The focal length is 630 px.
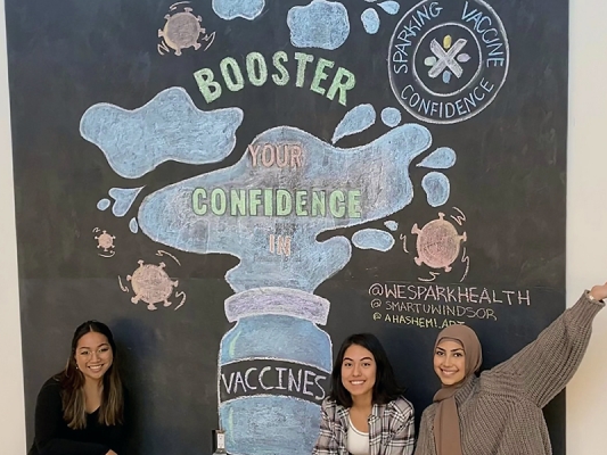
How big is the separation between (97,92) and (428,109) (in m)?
1.24

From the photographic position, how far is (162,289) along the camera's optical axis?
2.40 metres

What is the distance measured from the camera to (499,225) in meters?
2.08

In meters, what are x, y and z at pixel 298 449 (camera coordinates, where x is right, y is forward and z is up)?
(-0.02, 2.33, -0.83)

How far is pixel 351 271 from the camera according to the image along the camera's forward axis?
2.24m

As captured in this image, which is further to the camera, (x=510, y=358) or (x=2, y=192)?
(x=2, y=192)

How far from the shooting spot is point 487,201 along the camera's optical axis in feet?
6.85

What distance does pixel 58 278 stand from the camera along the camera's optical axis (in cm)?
248

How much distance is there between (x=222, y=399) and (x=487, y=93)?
1463mm

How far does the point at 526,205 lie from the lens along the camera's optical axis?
2.05m

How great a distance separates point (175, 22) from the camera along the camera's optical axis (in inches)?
91.2

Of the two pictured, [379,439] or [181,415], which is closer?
[379,439]

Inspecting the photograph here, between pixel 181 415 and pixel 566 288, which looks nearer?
pixel 566 288

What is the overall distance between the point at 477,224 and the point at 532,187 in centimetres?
21

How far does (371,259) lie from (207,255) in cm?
62

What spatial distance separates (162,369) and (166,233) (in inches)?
20.6

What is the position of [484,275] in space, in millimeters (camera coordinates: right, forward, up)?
(610, 2106, -163)

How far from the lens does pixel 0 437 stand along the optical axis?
2.58 metres

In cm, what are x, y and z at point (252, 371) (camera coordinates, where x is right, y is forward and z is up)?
(-19, 235, -54)

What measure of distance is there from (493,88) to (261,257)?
1.00 meters

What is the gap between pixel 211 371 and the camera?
2386mm
